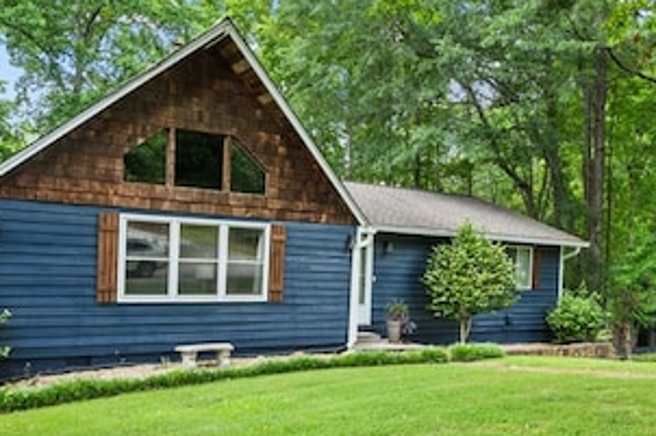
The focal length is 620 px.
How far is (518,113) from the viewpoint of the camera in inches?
752

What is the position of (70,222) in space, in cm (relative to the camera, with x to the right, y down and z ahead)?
(-384, 7, 891)

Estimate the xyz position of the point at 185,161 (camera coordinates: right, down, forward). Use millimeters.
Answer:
(-2337, -904, 9916)

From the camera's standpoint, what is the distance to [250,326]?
1069 cm

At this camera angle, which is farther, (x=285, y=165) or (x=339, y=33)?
(x=339, y=33)

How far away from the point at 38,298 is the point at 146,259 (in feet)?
5.64

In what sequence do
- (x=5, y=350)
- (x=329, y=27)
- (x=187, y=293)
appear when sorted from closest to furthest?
1. (x=5, y=350)
2. (x=187, y=293)
3. (x=329, y=27)

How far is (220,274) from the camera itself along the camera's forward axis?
1035cm

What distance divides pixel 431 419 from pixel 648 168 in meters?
17.5

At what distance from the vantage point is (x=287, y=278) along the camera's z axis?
36.6 feet

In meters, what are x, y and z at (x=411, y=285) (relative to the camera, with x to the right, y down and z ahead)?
(1.82, 1.53, 13.97)

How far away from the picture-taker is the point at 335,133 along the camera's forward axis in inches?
917

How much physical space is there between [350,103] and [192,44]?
11.6 metres

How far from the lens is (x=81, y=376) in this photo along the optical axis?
821 cm

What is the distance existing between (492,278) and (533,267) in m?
3.05

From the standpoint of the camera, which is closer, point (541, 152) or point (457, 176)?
point (541, 152)

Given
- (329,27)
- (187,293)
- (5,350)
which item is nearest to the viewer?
(5,350)

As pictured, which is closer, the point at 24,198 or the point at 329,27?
the point at 24,198

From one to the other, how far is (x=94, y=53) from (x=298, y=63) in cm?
681

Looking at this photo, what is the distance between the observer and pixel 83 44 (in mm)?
19901

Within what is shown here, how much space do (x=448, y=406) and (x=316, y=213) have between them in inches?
231

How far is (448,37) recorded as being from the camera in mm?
18203

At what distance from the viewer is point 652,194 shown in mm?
19727
